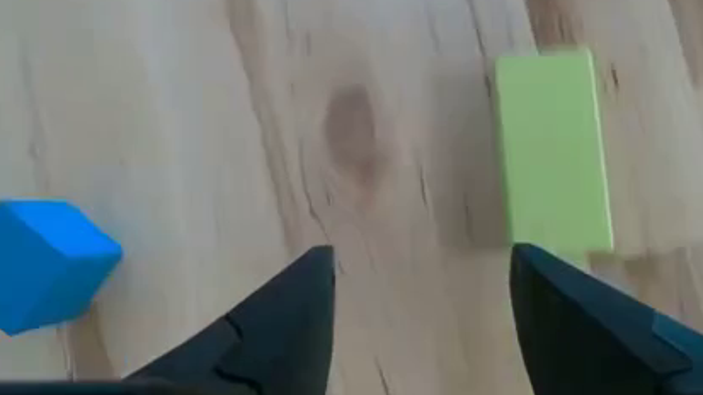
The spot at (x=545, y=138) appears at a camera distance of 6.3 in.
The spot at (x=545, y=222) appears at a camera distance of 6.3 in.
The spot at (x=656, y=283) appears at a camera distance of 6.7 in.
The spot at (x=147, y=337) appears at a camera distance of 7.6 in.
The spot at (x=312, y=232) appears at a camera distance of 7.3 in.
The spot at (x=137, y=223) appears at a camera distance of 7.6 in.
